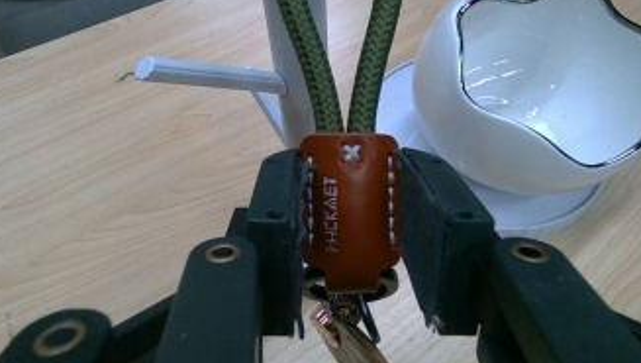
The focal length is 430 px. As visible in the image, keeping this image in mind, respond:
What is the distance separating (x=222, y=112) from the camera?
333 millimetres

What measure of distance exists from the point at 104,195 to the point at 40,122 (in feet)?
0.34

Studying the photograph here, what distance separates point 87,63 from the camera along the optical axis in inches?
14.64

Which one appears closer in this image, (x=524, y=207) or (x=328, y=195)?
(x=328, y=195)

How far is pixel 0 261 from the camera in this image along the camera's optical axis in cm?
25.8

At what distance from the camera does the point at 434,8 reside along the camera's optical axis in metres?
0.41

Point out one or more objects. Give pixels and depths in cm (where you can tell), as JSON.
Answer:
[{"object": "short side peg", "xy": [212, 75]}, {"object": "keychain", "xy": [347, 207], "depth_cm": 9.5}]

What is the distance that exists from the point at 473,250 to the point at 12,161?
343 millimetres

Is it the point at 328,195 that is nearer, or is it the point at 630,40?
the point at 328,195

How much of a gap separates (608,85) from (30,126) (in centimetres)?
40.8

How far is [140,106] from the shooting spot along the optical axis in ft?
1.11

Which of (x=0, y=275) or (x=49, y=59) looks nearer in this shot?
(x=0, y=275)

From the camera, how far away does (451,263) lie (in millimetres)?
78

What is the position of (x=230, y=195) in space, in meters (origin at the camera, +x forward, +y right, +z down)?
(0.287, -0.061, 0.009)

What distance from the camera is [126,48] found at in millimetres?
385

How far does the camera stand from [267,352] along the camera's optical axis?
0.746ft

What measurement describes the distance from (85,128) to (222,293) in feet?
1.04

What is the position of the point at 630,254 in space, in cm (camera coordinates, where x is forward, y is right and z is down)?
(26.0, 18.5, 4.3)
